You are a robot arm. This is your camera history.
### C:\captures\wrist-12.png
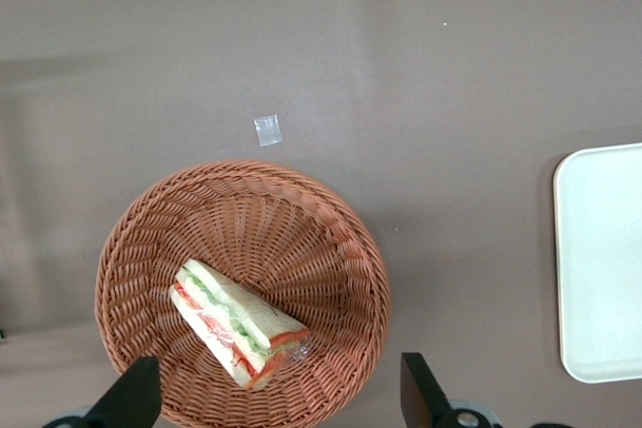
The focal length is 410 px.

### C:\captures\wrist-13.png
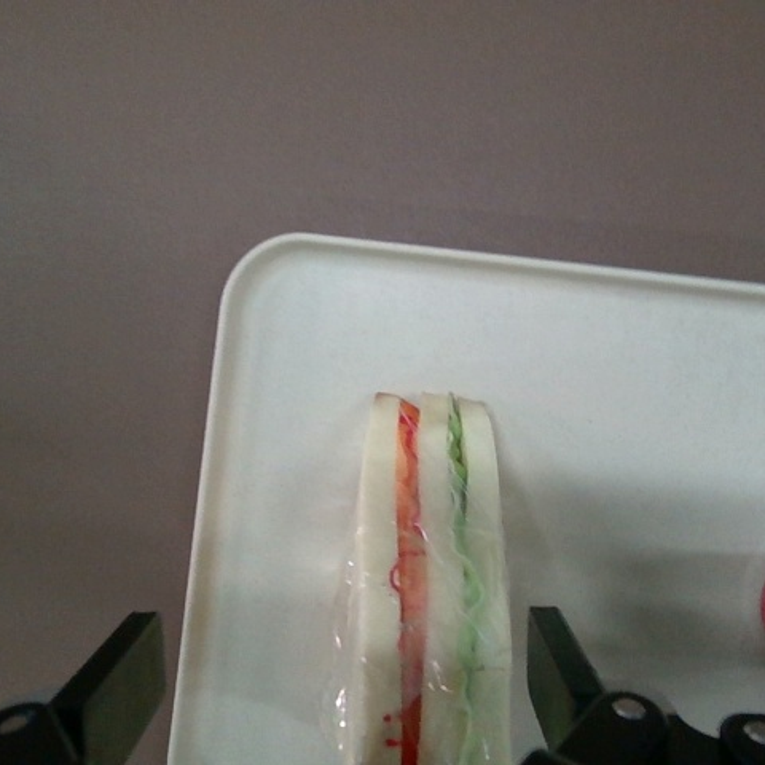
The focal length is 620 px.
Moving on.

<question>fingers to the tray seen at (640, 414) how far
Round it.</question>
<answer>0.15 m.</answer>
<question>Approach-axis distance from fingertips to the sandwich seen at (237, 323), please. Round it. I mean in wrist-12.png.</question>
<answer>0.19 m.</answer>
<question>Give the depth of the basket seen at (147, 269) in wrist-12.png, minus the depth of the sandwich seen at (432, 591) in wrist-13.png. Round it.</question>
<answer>0.26 m.</answer>
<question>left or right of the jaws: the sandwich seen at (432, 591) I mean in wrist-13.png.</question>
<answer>Right.</answer>
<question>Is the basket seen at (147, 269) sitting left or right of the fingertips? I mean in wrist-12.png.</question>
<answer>Left.</answer>
